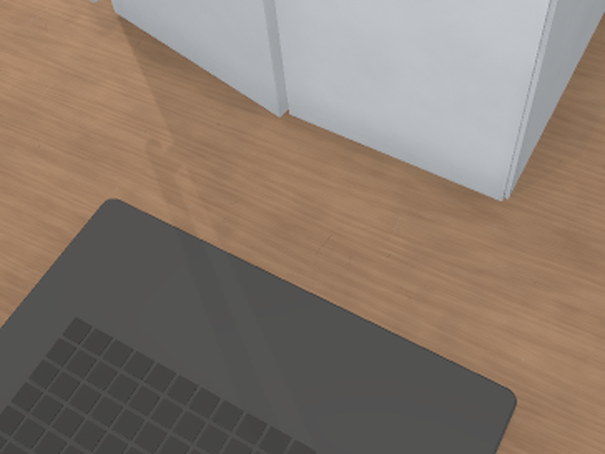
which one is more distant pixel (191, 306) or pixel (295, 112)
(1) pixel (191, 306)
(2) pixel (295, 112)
(2)

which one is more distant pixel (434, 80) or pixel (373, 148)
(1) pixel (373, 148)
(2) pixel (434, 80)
(1)

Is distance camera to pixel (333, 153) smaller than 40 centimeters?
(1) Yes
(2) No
(2)

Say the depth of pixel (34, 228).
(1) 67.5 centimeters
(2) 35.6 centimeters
(1)

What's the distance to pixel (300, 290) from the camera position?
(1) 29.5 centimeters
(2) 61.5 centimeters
(2)

